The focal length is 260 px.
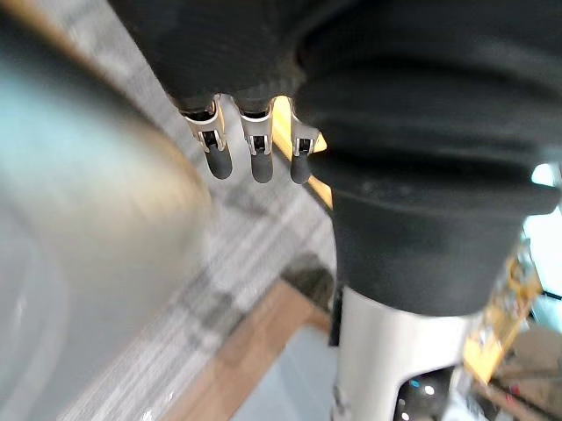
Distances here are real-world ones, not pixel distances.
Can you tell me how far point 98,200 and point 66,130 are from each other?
0.093 ft

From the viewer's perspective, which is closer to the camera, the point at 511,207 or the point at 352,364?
the point at 511,207

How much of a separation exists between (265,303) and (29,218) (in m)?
0.630

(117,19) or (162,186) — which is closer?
(162,186)

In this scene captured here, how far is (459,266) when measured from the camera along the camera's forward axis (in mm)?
67

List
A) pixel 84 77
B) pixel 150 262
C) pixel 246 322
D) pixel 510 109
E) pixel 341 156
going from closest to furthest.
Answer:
pixel 510 109 → pixel 341 156 → pixel 84 77 → pixel 150 262 → pixel 246 322

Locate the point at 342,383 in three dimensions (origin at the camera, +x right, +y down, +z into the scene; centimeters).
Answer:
(2.0, 6.0, 9.8)

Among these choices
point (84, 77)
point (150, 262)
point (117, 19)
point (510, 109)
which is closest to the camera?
point (510, 109)

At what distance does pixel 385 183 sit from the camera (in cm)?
6.0

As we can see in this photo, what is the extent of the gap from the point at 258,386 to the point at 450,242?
23.40 inches

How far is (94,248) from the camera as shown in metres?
0.118

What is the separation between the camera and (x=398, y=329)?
77 mm

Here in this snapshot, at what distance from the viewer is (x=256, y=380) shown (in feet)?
1.823

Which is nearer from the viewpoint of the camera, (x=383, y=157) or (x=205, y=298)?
(x=383, y=157)

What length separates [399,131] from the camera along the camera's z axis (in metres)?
0.055

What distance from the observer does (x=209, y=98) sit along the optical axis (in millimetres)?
94

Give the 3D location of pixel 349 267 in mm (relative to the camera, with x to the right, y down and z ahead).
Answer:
(19, 15, 83)

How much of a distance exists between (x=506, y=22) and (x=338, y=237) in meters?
0.060

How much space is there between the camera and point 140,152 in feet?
0.384

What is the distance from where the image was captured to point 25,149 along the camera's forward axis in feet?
0.292

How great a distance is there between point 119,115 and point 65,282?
0.258 feet

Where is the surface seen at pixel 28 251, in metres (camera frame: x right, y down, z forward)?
(-0.105, 0.013, 0.107)

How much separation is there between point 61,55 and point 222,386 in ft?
2.231
